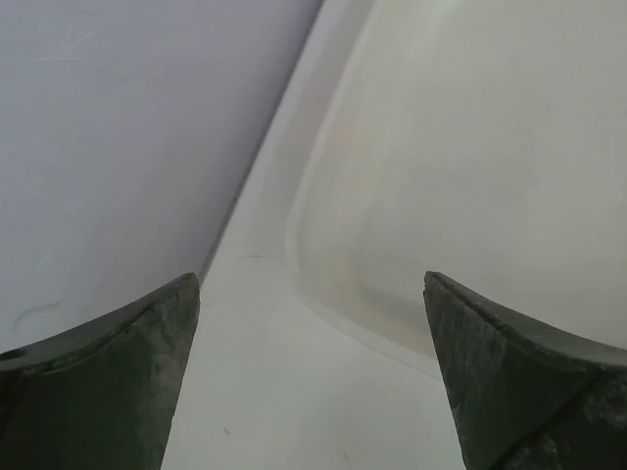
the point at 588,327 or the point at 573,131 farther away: point at 573,131
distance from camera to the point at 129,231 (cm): 36.4
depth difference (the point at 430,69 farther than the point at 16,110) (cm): 15.2
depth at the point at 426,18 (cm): 44.1
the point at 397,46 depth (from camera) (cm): 43.7
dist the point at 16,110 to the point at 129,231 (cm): 13.6
